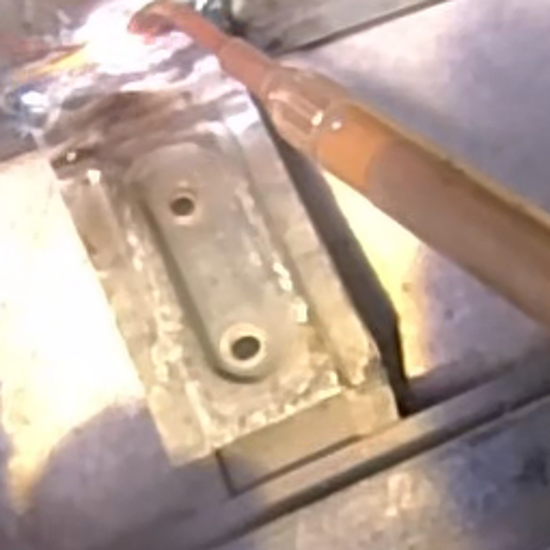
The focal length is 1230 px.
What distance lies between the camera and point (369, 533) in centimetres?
49.0

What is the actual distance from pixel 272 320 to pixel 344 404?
1.89 inches

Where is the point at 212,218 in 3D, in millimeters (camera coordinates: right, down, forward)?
(-27, -25, 539)

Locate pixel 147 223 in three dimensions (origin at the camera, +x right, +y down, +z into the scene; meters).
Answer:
(-0.055, -0.022, 0.527)

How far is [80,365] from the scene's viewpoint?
0.596 metres

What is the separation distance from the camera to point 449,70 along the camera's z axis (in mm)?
627

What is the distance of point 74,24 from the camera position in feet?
1.714

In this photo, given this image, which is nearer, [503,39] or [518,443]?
[518,443]

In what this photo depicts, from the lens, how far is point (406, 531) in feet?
1.607

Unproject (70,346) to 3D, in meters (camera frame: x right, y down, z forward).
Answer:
(-0.099, 0.034, 0.598)

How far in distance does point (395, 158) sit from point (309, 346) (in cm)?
15.2

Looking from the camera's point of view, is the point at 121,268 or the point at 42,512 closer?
the point at 121,268

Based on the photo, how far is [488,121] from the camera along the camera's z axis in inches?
24.41

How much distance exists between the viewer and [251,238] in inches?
20.71

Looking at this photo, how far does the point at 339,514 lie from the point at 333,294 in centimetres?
8.8

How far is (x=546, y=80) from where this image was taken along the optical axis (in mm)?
627

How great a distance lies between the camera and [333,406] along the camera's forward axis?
1.739 ft

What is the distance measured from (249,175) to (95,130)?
7.1cm

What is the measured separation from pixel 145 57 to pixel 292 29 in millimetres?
83

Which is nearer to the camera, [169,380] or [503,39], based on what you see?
[169,380]

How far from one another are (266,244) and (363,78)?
142mm
